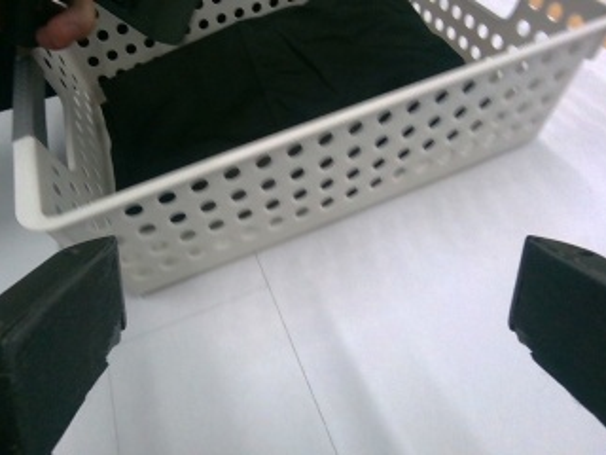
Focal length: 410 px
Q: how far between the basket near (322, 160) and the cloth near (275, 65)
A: roughly 14.5 cm
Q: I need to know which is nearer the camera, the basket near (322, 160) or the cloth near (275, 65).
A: The basket sits closer.
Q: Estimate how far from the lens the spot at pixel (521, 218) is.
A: I'd say 23.4 cm.
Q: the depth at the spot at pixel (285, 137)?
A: Looks like 16.8 cm.
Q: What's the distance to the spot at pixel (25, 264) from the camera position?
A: The depth is 24.5 cm.
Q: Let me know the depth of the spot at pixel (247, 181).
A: About 18.2 cm.
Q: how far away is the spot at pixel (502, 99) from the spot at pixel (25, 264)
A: I'd say 29.0 cm.
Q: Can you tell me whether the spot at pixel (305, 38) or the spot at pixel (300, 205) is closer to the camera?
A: Pretty sure it's the spot at pixel (300, 205).
